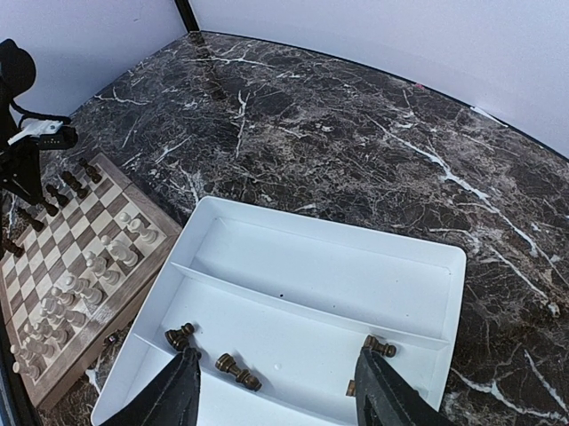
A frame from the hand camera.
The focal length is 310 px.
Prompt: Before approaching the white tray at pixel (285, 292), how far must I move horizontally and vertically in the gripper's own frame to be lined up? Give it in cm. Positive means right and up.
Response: [0.8, -9.7]

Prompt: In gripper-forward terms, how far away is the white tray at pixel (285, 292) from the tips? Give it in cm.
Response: 15.5

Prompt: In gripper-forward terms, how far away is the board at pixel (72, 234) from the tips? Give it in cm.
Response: 24.3

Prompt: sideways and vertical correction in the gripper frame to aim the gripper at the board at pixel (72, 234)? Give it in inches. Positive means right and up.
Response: [-11.1, -3.6]

